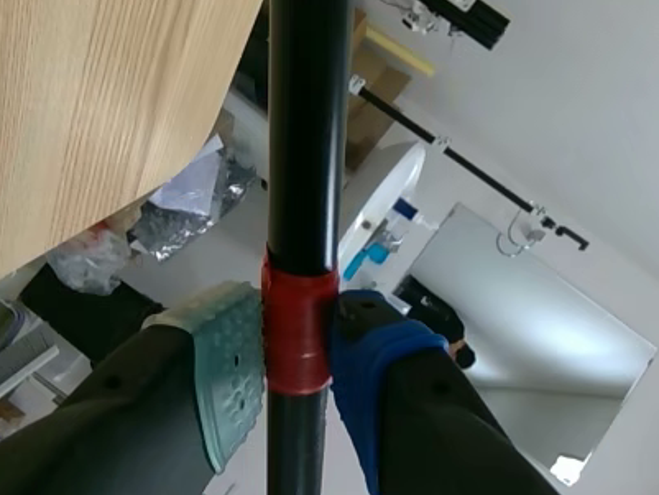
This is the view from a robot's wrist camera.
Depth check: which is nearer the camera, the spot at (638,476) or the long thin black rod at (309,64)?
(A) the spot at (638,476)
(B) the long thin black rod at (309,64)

B

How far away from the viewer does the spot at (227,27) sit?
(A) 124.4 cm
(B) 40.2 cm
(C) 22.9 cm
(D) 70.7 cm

B

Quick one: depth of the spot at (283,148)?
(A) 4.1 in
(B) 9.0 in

A

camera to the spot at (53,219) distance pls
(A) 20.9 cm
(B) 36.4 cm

B

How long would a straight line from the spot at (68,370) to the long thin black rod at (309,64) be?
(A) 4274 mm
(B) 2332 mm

B

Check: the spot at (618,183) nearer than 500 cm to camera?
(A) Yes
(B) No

A

